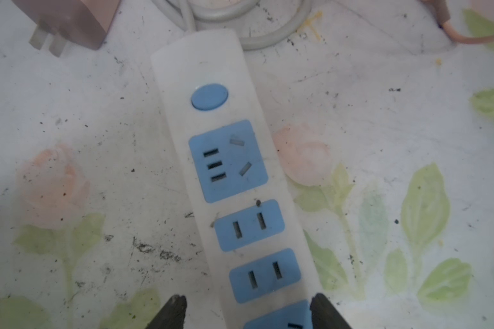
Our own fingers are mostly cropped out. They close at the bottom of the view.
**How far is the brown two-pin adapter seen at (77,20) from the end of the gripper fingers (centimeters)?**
18

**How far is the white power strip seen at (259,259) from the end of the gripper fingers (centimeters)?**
2

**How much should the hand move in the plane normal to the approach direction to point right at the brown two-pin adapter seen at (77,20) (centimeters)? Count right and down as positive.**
-10, -11

